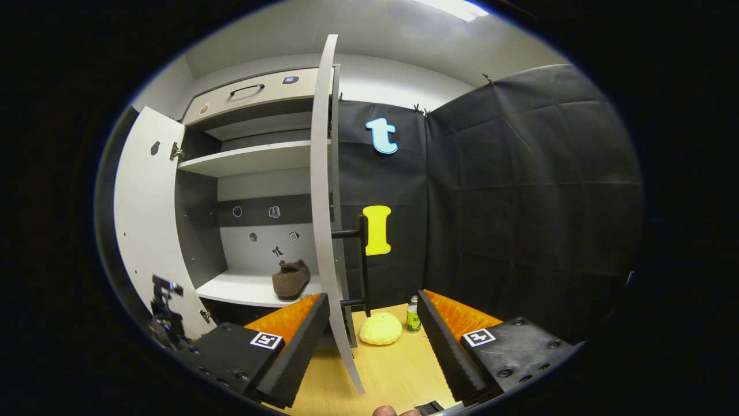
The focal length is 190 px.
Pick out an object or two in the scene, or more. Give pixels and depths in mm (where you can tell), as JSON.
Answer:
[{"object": "shelved shoe", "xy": [291, 278], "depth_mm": 441}, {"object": "closed drawer", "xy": [254, 95], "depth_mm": 336}, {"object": "wooden floor", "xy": [398, 370]}, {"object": "small green bottle", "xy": [411, 316], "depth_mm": 630}]

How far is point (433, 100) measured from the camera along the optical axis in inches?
49.76

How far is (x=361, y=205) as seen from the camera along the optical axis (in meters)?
1.088

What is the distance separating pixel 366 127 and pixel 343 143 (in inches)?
8.02

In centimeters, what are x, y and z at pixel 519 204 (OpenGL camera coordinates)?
(62.2, 3.5, -59.0)

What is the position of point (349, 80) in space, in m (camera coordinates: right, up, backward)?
(-0.167, 1.150, -1.073)

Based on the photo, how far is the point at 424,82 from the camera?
1.252 metres

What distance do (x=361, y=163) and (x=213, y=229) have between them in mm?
891

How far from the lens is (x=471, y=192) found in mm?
862

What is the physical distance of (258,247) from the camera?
2.117 ft

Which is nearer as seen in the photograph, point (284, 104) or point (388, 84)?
point (284, 104)

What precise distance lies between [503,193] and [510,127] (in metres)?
0.346

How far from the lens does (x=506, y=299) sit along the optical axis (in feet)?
1.971

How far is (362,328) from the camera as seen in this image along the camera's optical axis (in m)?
0.631

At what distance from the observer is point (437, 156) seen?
1.111 meters

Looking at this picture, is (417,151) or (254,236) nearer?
(254,236)

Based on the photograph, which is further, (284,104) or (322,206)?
(284,104)

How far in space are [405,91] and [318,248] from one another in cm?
158.7
